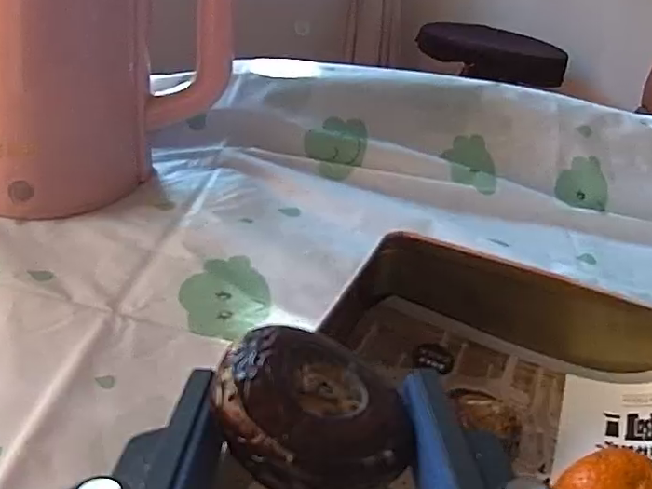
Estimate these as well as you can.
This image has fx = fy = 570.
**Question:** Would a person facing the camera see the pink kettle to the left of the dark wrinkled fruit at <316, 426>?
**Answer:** No

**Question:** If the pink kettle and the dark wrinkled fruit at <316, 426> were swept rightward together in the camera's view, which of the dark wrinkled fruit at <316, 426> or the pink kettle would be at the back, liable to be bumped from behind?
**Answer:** The pink kettle

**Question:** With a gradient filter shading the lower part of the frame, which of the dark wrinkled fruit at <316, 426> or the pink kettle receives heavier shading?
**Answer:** The dark wrinkled fruit

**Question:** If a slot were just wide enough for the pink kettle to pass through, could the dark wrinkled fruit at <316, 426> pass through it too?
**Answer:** Yes

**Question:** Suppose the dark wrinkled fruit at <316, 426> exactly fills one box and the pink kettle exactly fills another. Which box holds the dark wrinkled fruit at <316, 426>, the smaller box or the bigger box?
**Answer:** The smaller box

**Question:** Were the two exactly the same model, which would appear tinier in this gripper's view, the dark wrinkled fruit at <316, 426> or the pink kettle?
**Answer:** The pink kettle

